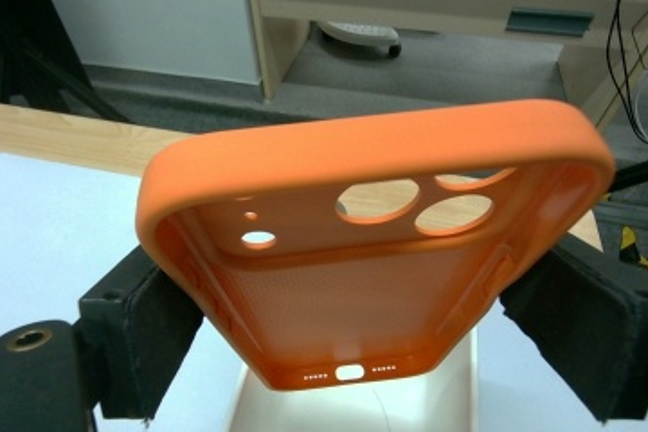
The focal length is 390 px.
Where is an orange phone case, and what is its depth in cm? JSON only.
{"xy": [342, 290], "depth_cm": 9.3}
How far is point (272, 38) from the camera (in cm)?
143.2
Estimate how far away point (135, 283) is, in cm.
6.9
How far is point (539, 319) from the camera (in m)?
0.085
